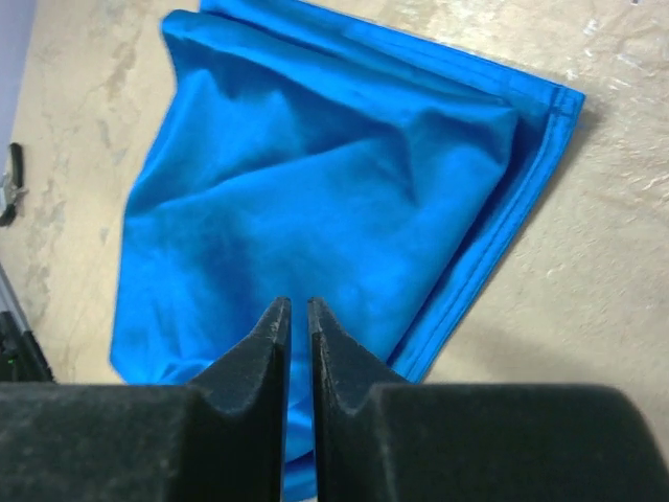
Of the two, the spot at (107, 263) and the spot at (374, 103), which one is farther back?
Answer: The spot at (107, 263) lies farther out.
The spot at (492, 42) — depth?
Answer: 18.3 centimetres.
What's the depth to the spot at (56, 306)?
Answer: I'd estimate 45.7 centimetres.
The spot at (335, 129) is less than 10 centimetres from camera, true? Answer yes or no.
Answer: No
